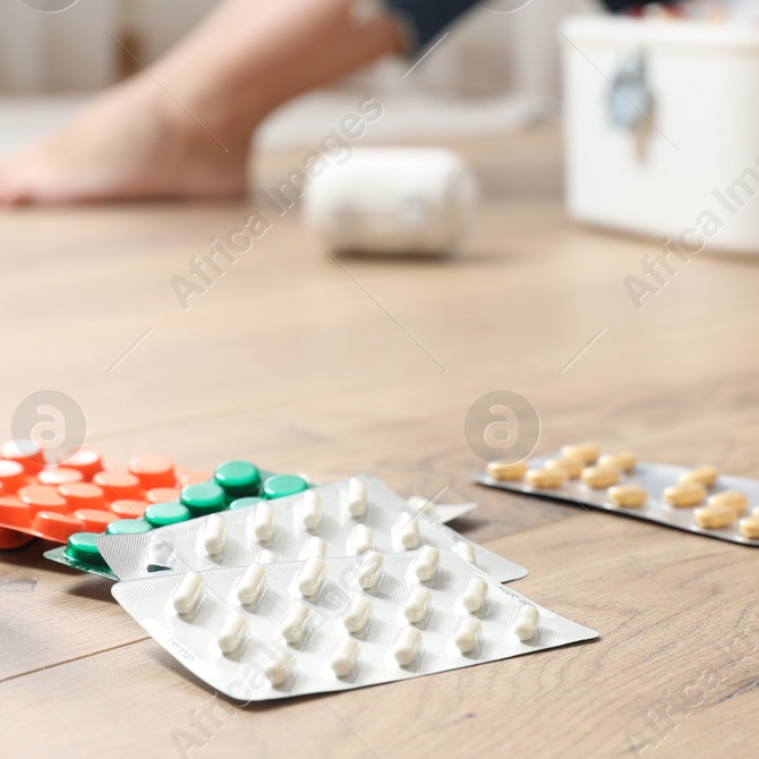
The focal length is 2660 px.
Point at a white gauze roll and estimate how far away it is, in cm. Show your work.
Location: (393, 202)
Edges: (303, 207), (476, 195)
Span in the image = √((476 - 303)² + (207 - 195)²) = 173 px
Real span ≈ 8.0 cm
Distance = focal length × real span / span in the image = 2660 × 8.0 / 173 = 123.0 cm
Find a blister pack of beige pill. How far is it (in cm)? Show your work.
Location: (339, 622)
Edges: (139, 622), (596, 633)
Span in the image = √((596 - 139)² + (633 - 622)²) = 457 px
Real span ≈ 12.3 cm
Distance = focal length × real span / span in the image = 2660 × 12.3 / 457 = 71.6 cm
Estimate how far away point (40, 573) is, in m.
0.76
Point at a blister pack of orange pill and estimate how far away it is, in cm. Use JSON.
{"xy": [680, 494], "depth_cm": 81.0}
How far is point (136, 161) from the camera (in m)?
1.37
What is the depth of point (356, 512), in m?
0.77
